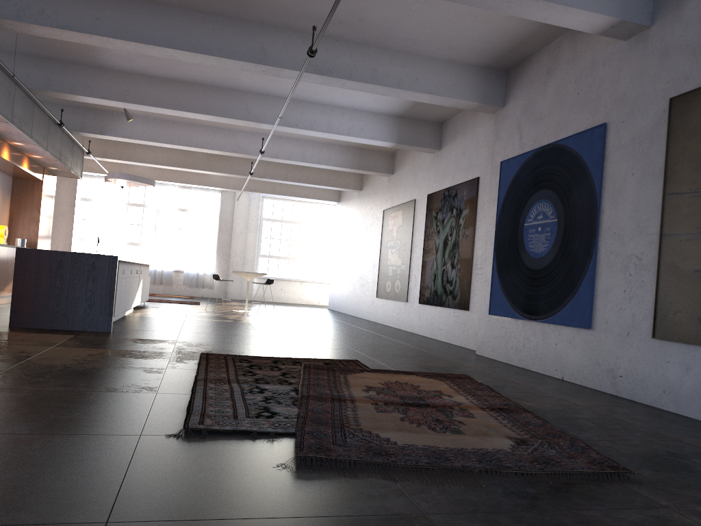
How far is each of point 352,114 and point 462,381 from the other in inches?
260

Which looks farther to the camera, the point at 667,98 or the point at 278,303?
the point at 278,303

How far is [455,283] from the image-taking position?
10085 mm

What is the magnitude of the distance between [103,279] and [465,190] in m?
5.65

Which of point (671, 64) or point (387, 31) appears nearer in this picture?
point (671, 64)

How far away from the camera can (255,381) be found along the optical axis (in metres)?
4.74

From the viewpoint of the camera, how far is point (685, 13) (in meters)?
5.26

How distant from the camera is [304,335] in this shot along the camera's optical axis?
941 cm

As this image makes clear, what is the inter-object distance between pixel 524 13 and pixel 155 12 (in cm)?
434

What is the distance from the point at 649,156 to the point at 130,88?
7.99 m

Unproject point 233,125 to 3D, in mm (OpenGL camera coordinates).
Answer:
(-2994, 3159, -12721)

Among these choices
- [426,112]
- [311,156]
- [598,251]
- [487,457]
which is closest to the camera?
[487,457]

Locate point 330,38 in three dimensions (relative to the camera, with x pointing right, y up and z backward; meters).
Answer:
(-0.58, 3.04, -7.76)

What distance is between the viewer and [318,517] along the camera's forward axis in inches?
84.8

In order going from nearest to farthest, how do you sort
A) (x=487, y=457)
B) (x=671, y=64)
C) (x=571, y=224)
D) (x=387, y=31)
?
(x=487, y=457)
(x=671, y=64)
(x=571, y=224)
(x=387, y=31)

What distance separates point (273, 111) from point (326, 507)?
358 inches

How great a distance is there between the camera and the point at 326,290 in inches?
884

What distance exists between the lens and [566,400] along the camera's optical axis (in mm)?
5194

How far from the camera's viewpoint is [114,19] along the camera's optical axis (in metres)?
7.06

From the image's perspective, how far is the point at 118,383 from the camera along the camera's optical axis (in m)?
4.30

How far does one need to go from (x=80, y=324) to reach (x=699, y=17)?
24.1 ft

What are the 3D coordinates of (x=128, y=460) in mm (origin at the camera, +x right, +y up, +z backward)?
(-1069, -795, -2616)

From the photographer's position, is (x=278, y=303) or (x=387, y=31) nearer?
(x=387, y=31)
